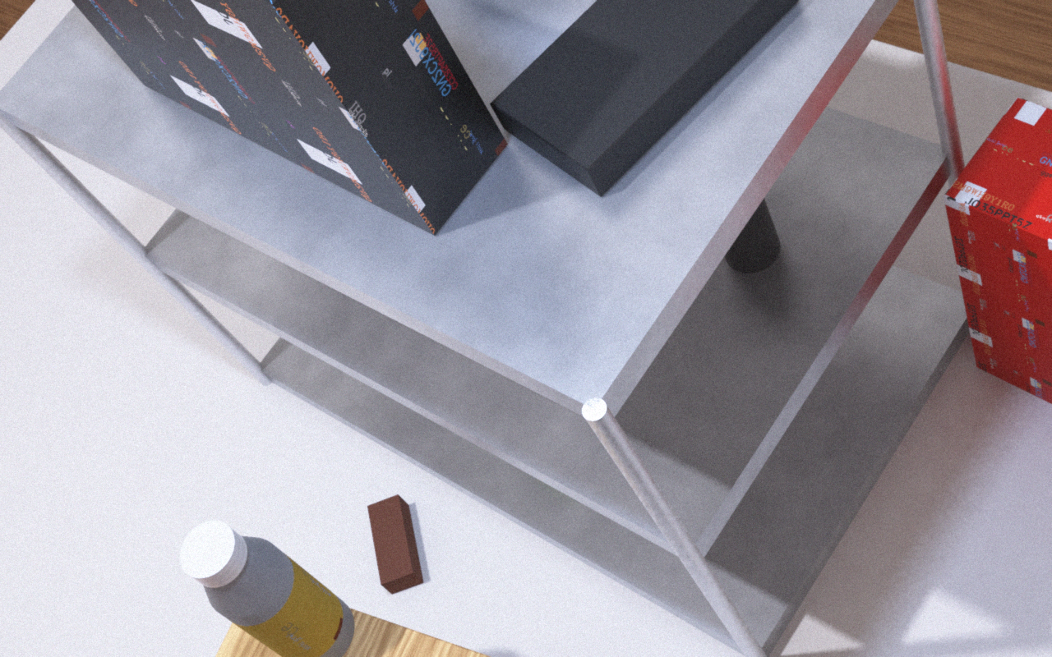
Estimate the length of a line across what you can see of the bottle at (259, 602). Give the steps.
Physical size: about 4.2 cm
Edges: (242, 628), (291, 558)
Size in the image = sqrt((291 - 242)^2 + (628 - 558)^2) = 85 px
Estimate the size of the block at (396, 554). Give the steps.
Physical size: about 6.1 cm
Edges: (386, 499), (403, 590)
Size in the image = sqrt((403 - 386)^2 + (590 - 499)^2) = 93 px
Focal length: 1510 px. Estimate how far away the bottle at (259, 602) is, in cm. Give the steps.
Distance from the camera = focal length * physical size / size in the image = 1510 * 4.2 / 85 = 74.6 cm
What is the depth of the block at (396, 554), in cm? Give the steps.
Distance from the camera = focal length * physical size / size in the image = 1510 * 6.1 / 93 = 99.0 cm
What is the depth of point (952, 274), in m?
0.949
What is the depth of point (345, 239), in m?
0.692
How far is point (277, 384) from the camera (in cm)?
108.4
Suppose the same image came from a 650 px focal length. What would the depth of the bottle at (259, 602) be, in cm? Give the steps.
Distance from the camera = focal length * physical size / size in the image = 650 * 4.2 / 85 = 32.1 cm
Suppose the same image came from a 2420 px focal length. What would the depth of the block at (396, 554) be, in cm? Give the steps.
Distance from the camera = focal length * physical size / size in the image = 2420 * 6.1 / 93 = 158.7 cm
